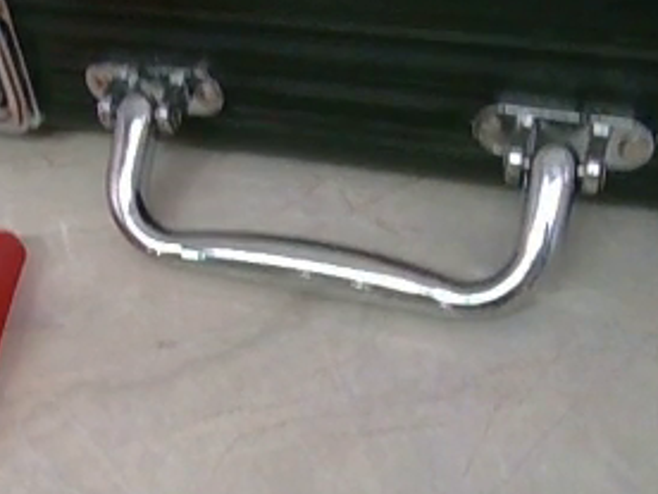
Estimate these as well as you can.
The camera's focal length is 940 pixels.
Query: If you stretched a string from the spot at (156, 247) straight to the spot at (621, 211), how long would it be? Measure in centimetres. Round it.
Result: Straight line: 11 centimetres.
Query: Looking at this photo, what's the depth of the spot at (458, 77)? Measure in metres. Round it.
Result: Somewhere near 0.21 metres.
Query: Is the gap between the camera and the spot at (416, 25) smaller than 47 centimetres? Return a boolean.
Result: True
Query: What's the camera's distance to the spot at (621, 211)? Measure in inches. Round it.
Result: 9 inches or so.
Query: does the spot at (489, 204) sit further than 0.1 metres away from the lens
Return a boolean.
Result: True
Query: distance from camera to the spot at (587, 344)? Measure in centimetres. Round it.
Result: Estimated at 20 centimetres.
